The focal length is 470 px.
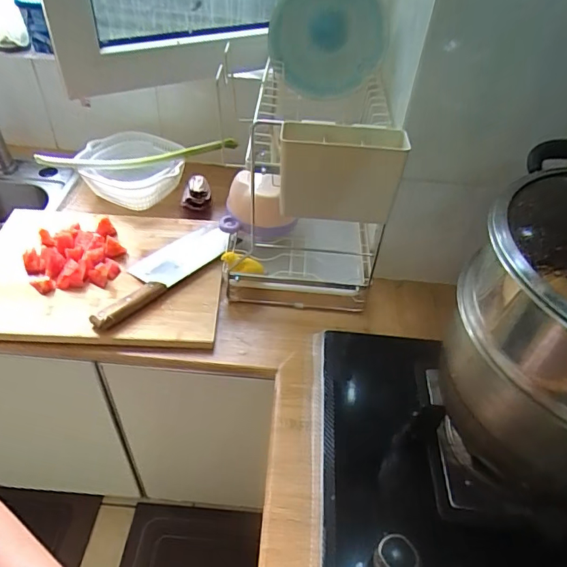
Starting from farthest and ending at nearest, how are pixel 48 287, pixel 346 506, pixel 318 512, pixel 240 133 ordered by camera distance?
pixel 346 506 → pixel 240 133 → pixel 48 287 → pixel 318 512

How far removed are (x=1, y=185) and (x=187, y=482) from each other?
2.490 ft

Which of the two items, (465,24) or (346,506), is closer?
(465,24)

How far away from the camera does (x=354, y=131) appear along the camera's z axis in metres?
0.555

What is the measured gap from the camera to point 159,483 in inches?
42.05

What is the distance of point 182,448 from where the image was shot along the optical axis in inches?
37.25

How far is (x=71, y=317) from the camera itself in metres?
0.706

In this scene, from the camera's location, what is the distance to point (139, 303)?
73.0 cm

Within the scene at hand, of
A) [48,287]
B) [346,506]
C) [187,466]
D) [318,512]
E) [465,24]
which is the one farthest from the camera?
[346,506]

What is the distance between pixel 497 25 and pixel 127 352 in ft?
2.458

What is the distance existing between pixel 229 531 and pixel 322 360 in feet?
2.467

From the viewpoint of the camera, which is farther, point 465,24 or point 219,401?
point 219,401

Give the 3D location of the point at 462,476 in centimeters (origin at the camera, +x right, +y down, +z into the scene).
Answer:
(22.1, 23.7, 58.3)

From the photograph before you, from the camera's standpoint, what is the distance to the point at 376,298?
0.798m

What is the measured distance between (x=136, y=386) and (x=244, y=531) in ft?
2.035

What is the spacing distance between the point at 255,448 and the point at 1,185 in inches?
30.15

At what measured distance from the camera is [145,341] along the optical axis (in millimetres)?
705

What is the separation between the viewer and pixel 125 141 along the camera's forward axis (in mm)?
977

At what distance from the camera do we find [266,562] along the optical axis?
518mm

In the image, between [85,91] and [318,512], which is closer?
[318,512]

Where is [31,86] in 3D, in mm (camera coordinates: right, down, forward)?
(-541, -423, 1015)

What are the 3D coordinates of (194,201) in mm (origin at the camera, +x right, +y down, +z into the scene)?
(-172, -159, 914)

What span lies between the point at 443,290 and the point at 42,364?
69.9cm
